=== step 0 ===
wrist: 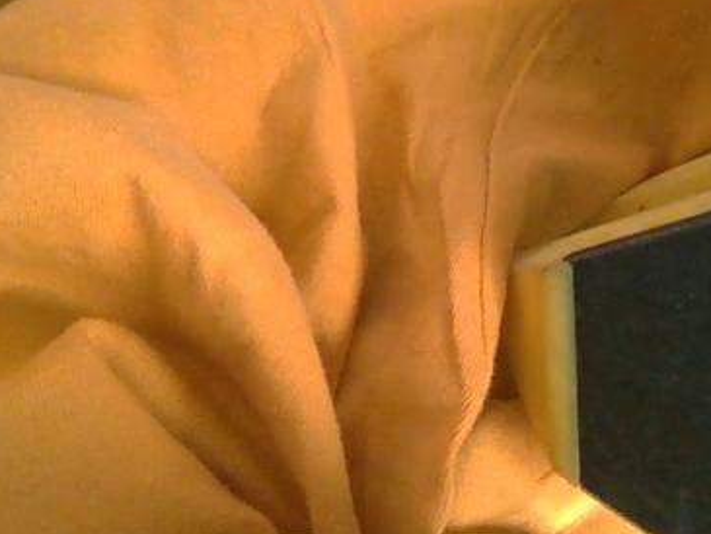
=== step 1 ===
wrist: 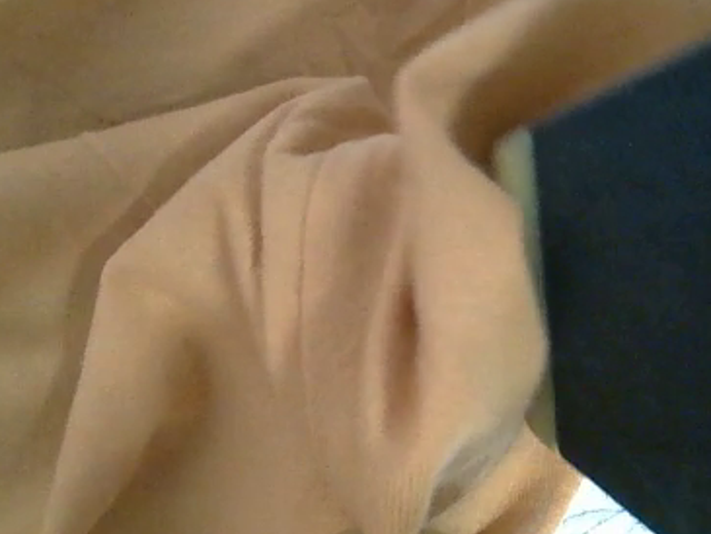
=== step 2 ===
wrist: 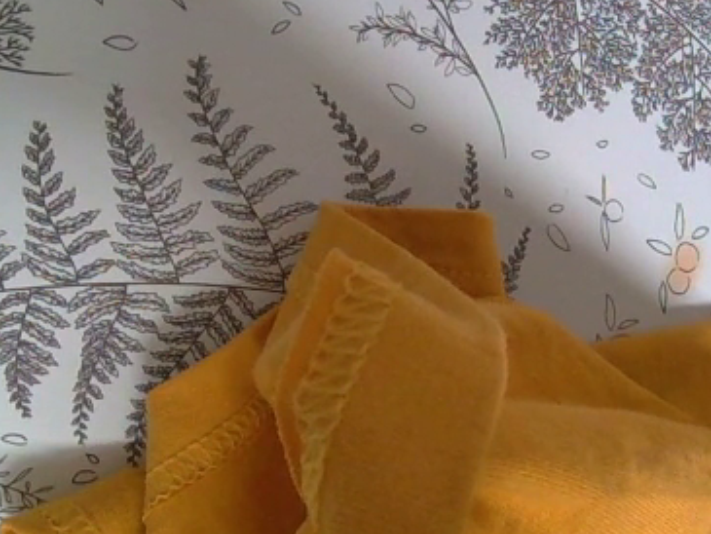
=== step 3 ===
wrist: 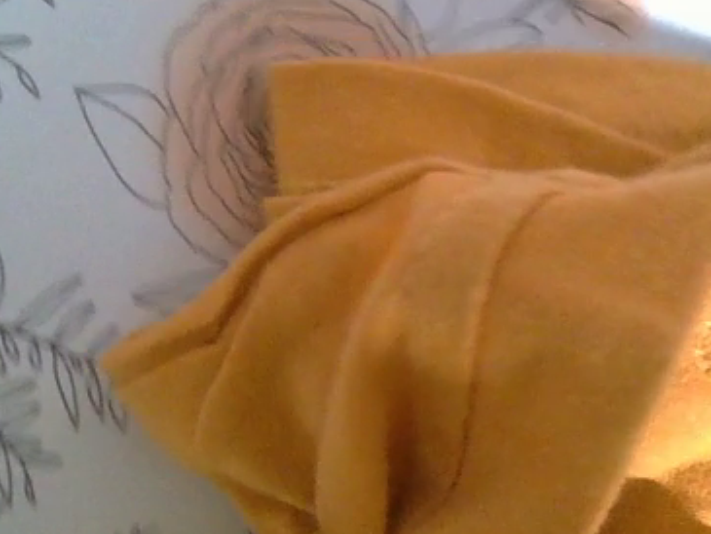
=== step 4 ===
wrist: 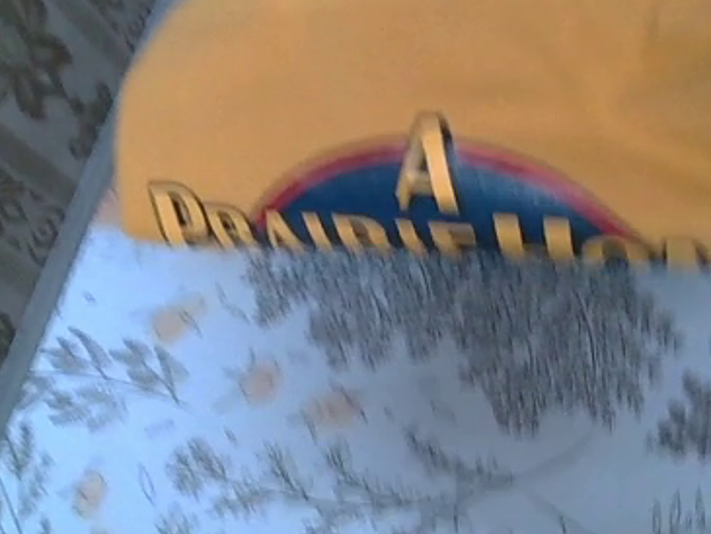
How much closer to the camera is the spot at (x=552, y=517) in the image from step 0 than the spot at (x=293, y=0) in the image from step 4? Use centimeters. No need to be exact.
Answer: 11 centimetres
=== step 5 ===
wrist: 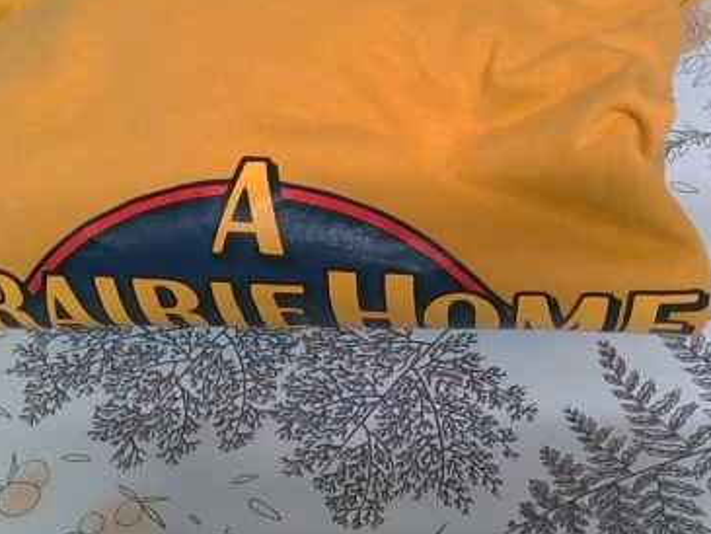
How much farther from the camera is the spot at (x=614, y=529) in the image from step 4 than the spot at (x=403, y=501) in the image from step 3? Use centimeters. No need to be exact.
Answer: 11 centimetres
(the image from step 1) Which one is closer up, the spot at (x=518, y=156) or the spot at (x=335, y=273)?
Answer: the spot at (x=518, y=156)
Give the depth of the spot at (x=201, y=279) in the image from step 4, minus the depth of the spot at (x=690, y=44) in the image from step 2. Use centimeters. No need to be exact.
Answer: 5 centimetres
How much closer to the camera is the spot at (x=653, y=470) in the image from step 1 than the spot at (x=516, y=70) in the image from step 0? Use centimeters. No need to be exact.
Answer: 7 centimetres
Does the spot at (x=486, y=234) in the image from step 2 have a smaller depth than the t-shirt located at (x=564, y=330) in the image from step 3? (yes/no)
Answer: no
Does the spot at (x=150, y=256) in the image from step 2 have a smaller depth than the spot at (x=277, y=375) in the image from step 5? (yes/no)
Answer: yes
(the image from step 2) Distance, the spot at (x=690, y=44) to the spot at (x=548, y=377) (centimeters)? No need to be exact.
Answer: around 11 centimetres
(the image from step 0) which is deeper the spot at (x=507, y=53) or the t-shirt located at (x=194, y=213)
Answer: the spot at (x=507, y=53)
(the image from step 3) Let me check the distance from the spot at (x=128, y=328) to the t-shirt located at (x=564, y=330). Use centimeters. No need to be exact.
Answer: around 5 centimetres
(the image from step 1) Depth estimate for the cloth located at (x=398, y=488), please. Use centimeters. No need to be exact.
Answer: around 8 centimetres
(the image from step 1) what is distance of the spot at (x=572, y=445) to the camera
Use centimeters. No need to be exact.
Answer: around 8 centimetres
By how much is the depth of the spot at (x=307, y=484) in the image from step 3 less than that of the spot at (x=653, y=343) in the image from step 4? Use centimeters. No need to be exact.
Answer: 11 centimetres
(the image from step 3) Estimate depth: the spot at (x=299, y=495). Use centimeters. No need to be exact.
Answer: around 9 centimetres
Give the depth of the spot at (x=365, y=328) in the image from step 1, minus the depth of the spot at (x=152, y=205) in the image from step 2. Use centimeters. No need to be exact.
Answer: -8 centimetres
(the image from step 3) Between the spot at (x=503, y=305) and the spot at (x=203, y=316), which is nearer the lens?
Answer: the spot at (x=503, y=305)
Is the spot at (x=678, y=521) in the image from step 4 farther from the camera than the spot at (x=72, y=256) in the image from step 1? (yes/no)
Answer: yes
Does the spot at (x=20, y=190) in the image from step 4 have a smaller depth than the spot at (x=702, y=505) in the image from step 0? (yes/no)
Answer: no
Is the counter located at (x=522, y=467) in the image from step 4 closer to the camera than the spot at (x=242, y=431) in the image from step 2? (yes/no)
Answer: no
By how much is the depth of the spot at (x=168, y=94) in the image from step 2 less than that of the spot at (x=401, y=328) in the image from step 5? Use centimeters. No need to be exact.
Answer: 3 centimetres
